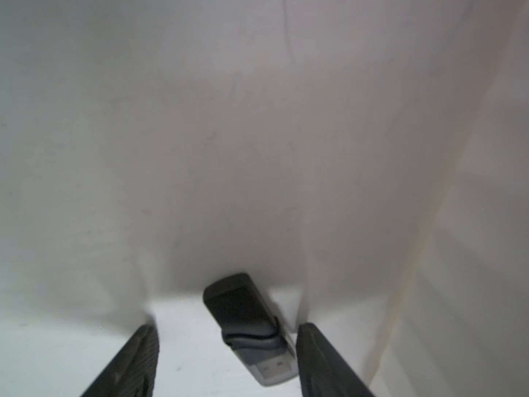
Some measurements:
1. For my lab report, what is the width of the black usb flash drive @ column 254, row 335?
About 2.0 centimetres.
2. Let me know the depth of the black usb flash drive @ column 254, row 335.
About 8.9 centimetres.
